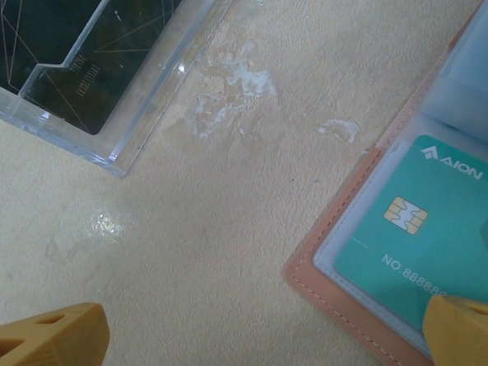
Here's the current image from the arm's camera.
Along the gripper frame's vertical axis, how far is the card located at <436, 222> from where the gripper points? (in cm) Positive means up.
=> 2.1
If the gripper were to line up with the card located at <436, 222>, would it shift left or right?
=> right
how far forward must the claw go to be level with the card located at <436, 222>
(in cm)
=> 1.7
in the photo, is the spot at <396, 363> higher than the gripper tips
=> no
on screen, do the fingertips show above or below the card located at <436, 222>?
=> below
